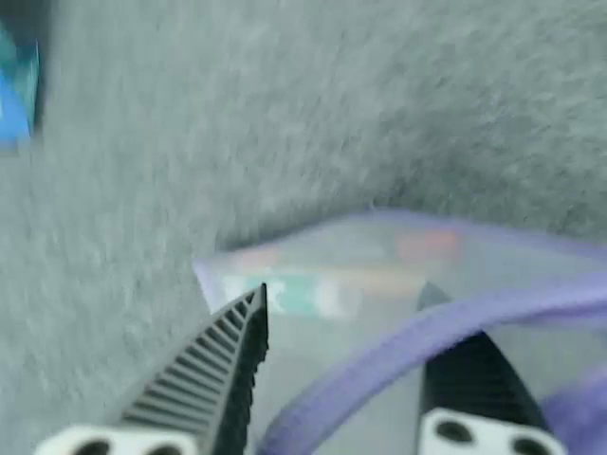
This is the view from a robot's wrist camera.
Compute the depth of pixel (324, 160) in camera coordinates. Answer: 12.4 in
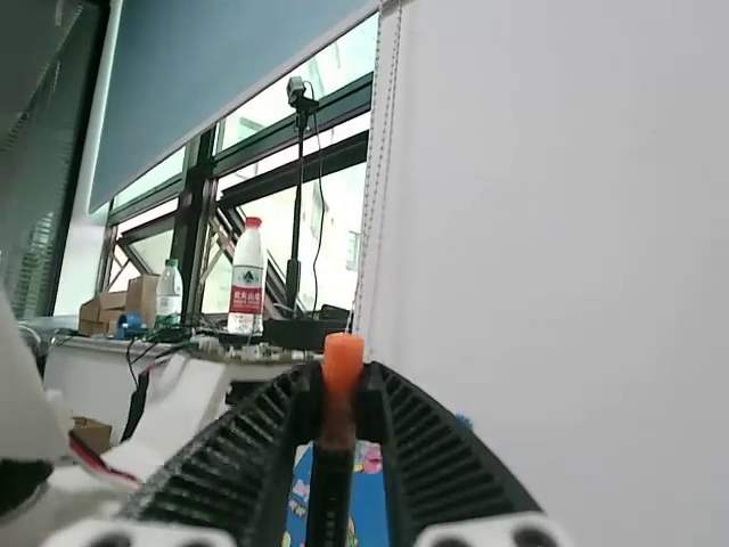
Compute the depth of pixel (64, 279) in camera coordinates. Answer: 79.4 in
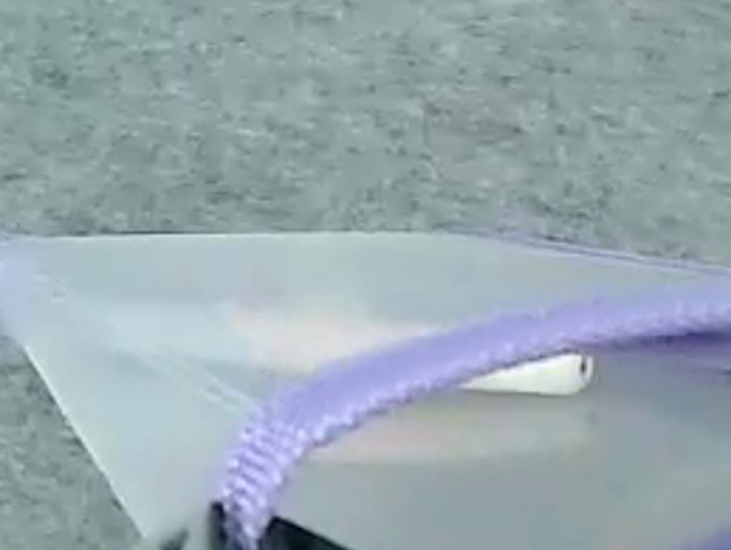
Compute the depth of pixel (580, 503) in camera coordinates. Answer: 6.2 in
